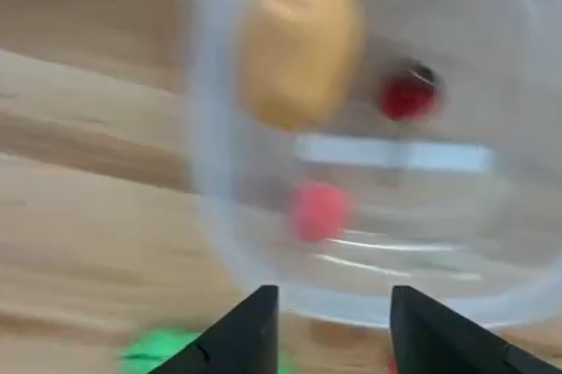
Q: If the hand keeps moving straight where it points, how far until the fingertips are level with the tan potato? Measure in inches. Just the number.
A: 2.4
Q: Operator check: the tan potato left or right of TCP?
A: left
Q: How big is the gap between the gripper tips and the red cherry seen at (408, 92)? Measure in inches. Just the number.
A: 4.2
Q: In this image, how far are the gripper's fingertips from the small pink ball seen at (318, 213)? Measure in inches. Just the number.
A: 4.4
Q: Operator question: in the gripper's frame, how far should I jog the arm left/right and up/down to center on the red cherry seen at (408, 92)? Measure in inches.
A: 1.3 right, 1.8 up
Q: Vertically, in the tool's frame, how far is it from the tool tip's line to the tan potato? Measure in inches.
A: 2.6 up
